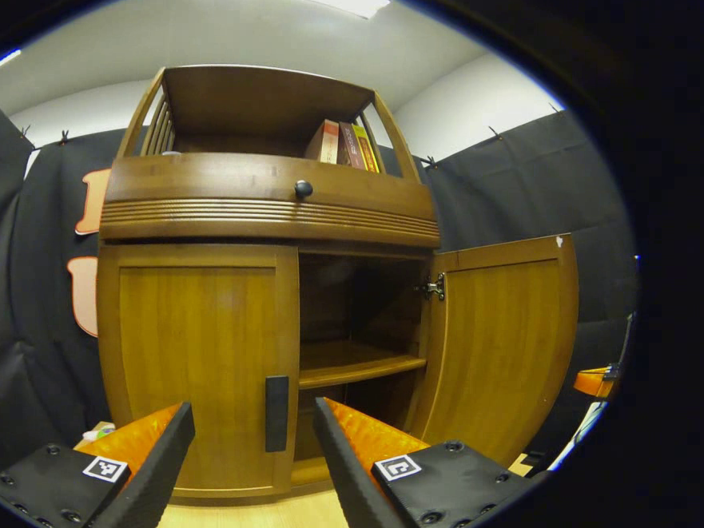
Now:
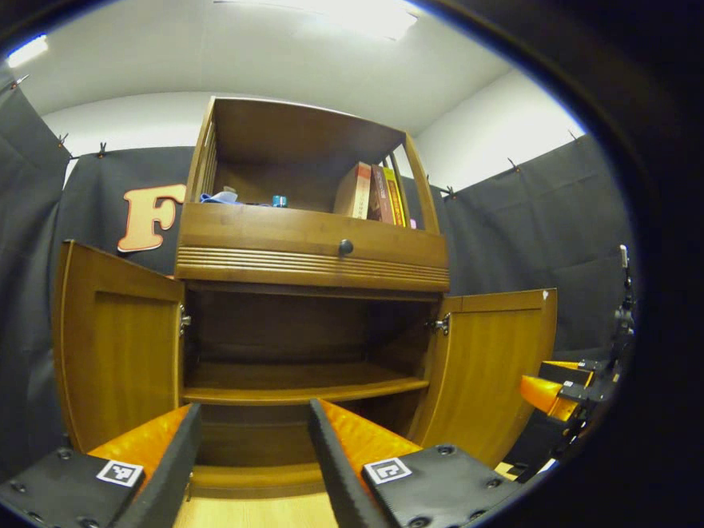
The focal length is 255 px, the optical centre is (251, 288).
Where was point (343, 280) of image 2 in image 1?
[304, 230]
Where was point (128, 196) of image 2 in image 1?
[86, 178]
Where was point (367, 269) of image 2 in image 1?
[334, 217]
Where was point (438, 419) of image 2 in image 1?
[440, 406]
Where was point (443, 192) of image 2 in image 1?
[424, 163]
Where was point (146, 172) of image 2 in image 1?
[105, 154]
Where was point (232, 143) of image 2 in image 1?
[187, 112]
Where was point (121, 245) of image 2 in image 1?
[79, 228]
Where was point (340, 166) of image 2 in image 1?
[307, 130]
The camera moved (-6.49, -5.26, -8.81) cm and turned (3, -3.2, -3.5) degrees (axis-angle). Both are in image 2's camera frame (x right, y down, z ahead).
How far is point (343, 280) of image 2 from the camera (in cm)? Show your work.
In image 1: (304, 230)
Lens distortion: too large to triangulate
Depth ~ 42.6 cm
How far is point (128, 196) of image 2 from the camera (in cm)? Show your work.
In image 1: (86, 178)
Lens distortion: too large to triangulate
Depth ~ 97.2 cm
